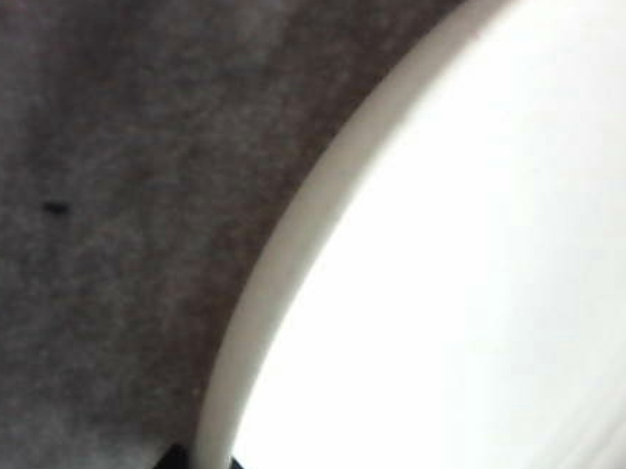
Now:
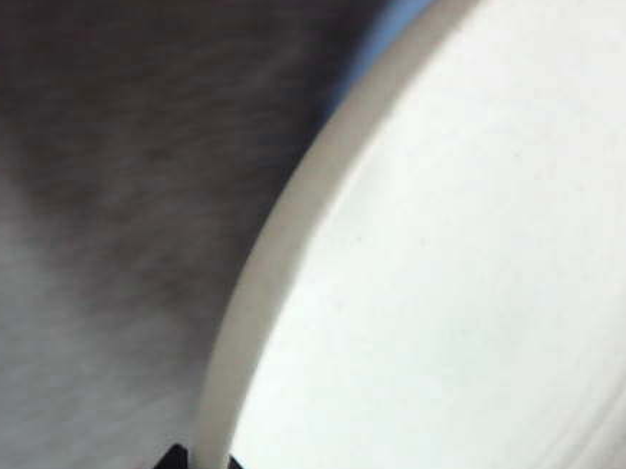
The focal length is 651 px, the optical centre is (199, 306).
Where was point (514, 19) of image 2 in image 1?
out of view
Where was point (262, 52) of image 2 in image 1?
out of view
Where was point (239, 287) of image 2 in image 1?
moved
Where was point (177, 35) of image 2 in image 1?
out of view
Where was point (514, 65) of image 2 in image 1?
out of view
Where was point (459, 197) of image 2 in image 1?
out of view
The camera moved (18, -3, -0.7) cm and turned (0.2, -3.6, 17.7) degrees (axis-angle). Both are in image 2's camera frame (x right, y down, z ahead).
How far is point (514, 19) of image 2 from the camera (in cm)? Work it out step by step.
Same point in image 1: out of view, so can't triangulate
Depth: about 11.9 cm
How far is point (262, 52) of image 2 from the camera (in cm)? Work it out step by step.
Same point in image 1: out of view, so can't triangulate
Depth: about 21.6 cm
